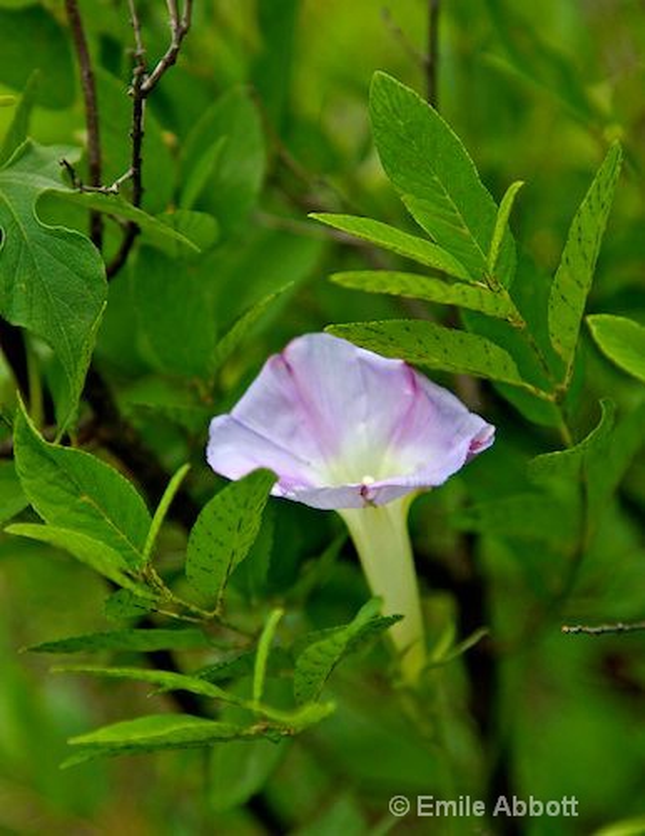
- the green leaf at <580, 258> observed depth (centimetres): 39.2
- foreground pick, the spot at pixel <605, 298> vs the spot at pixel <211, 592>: spot at pixel <211, 592>
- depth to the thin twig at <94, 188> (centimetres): 40.7
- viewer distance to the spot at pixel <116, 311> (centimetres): 50.6
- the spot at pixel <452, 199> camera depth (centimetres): 39.7
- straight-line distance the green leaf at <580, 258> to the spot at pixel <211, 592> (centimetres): 9.7
